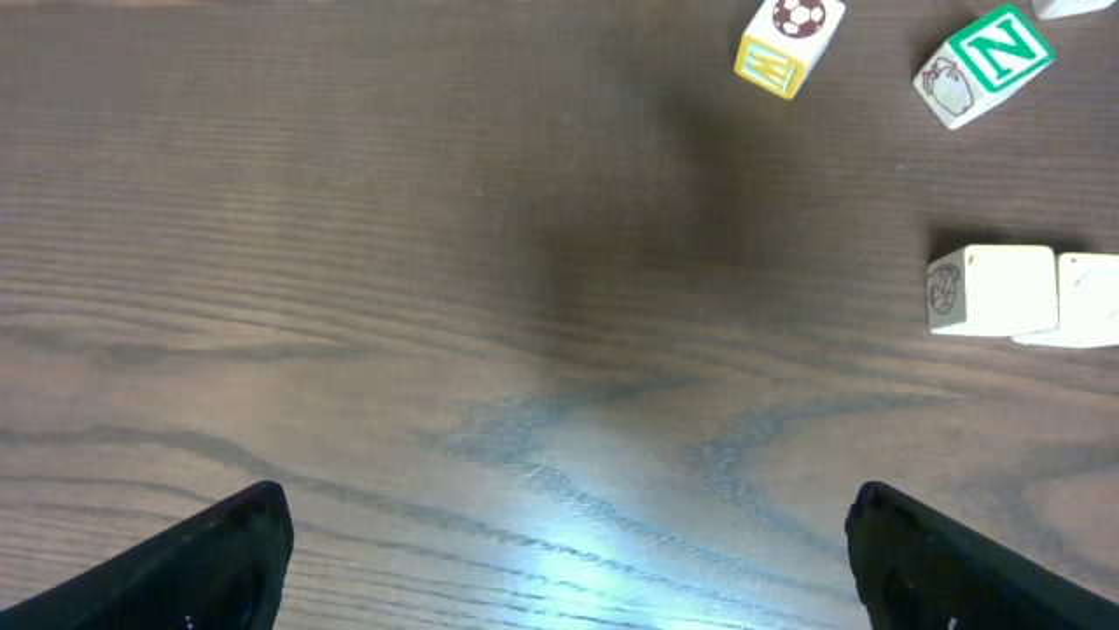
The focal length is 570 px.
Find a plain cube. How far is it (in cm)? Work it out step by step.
Pixel: (992, 280)
Edge pixels: (992, 245), (992, 335)
Size in the image = 335 - 245 = 90 px
Actual size: about 3.3 cm
Distance = focal length * actual size / size in the image = 570 * 3.3 / 90 = 20.9 cm
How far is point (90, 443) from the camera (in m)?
0.281
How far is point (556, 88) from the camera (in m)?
0.273
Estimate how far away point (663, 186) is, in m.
0.258
